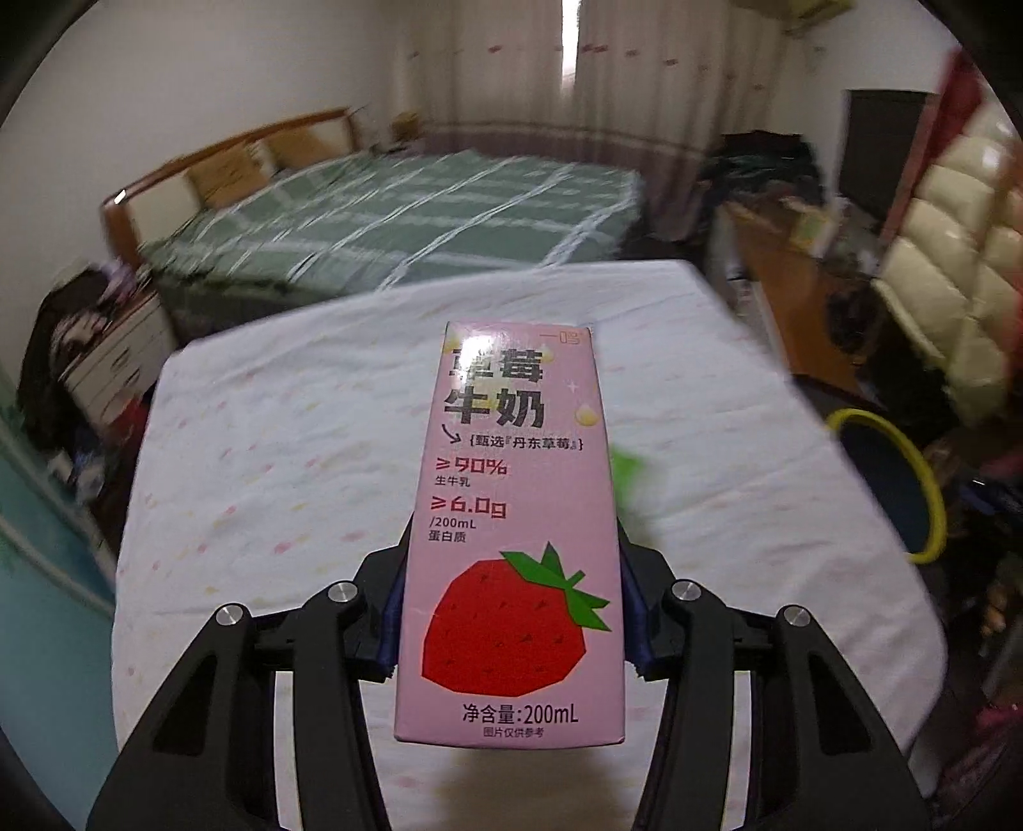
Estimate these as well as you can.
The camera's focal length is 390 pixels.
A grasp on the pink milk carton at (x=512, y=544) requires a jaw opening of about 4.8 cm.
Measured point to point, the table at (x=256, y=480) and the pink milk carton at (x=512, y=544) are 23.8 cm apart.
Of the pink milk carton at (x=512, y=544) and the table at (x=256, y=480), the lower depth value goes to the pink milk carton.
